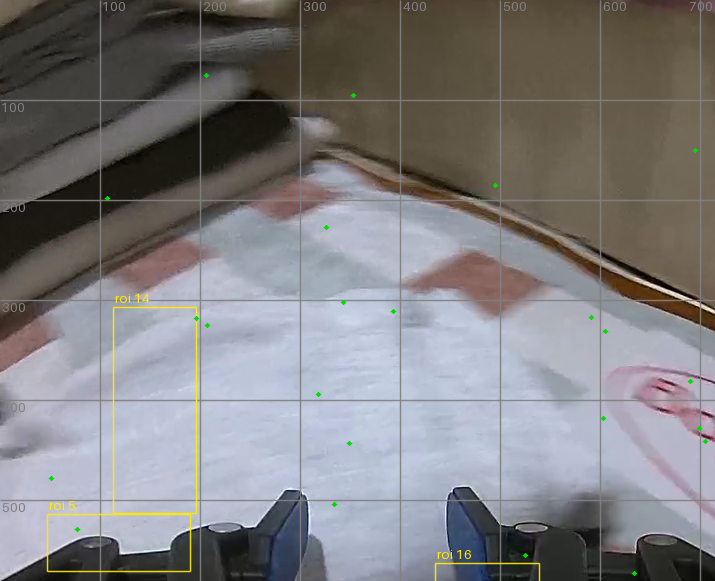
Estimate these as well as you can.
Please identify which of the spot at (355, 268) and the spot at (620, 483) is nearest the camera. The spot at (620, 483).
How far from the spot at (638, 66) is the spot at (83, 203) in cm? Approx. 38.4 cm.
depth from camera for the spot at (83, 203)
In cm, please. Approx. 40.1 cm.
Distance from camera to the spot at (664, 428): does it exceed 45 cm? No.
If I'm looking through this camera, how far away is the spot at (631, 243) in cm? Approx. 37.9 cm.
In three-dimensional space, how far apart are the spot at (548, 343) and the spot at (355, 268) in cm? Approx. 14.9 cm.
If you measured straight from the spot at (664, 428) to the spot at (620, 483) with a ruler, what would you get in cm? Approx. 4.7 cm.
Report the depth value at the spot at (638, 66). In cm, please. Approx. 32.0 cm.
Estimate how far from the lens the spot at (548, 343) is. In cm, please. Approx. 33.2 cm.
